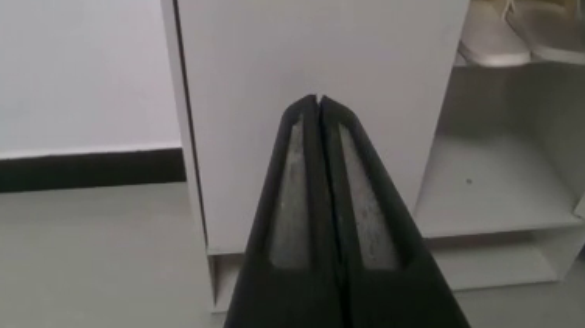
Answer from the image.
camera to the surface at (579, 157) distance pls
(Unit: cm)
About 69.6 centimetres.
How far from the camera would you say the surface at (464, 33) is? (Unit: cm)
About 58.1 centimetres from the camera.
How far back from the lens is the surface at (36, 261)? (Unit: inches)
About 30.7 inches from the camera.
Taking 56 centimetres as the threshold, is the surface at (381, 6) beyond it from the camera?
no
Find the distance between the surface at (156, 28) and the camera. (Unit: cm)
It's 70.3 centimetres away.
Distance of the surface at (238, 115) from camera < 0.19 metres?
no
